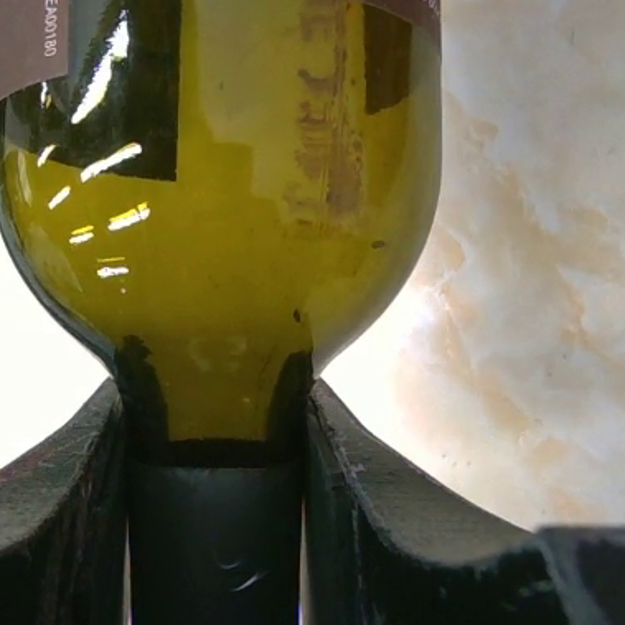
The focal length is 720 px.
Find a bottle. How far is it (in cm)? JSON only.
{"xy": [213, 12], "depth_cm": 8.8}
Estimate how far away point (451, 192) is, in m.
0.21
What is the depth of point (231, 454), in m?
0.10
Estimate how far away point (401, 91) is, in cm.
9.7
